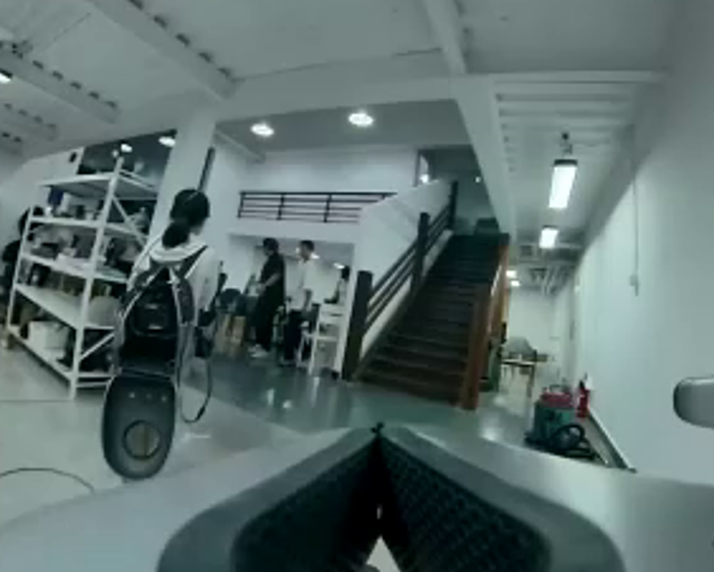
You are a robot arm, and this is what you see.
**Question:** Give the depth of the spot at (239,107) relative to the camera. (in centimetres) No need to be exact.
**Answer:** It's about 300 cm away.

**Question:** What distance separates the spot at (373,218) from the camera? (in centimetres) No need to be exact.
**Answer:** Roughly 465 cm.

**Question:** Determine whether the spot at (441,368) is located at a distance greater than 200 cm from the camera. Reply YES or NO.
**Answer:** YES.

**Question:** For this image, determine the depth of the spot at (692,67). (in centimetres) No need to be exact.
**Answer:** That's 132 cm.

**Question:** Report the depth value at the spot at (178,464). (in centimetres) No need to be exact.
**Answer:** It's about 221 cm away.

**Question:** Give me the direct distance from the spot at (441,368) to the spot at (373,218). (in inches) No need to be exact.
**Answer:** roughly 78 in

